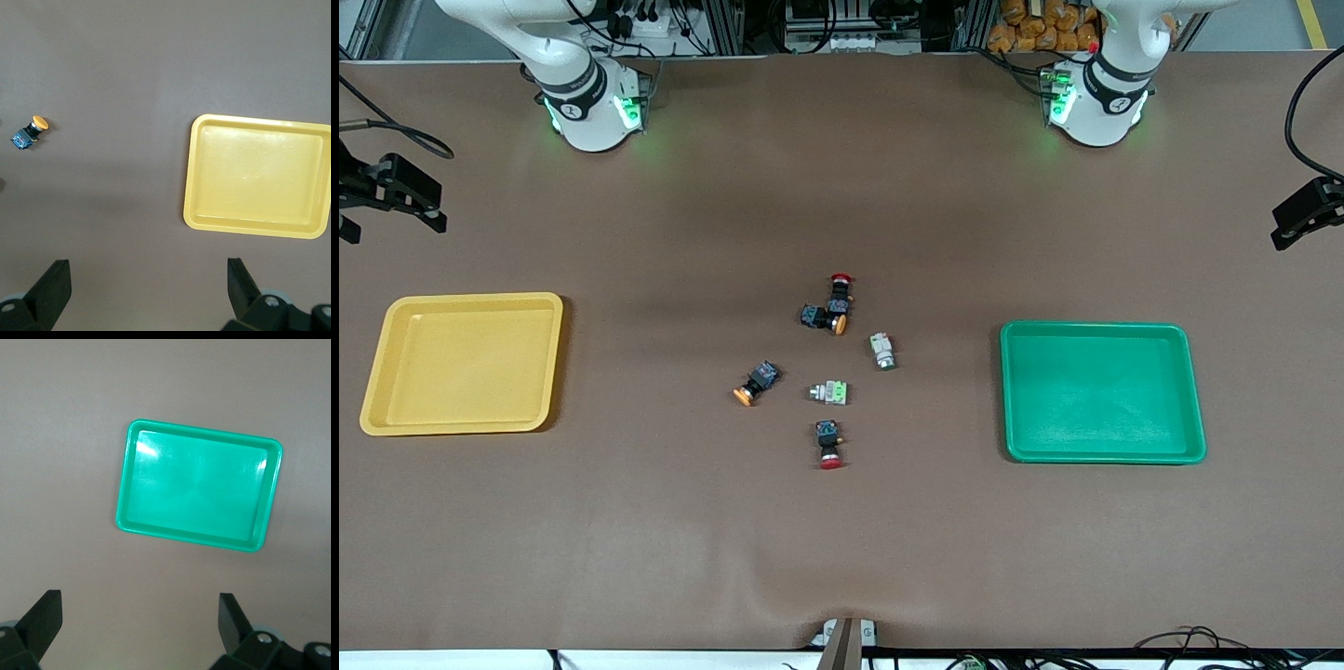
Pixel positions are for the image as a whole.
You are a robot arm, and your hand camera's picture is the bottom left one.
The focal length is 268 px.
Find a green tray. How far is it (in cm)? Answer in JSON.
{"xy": [197, 484], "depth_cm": 61.3}
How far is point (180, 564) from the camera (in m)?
0.64
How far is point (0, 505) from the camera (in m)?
0.65
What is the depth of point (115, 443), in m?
0.61
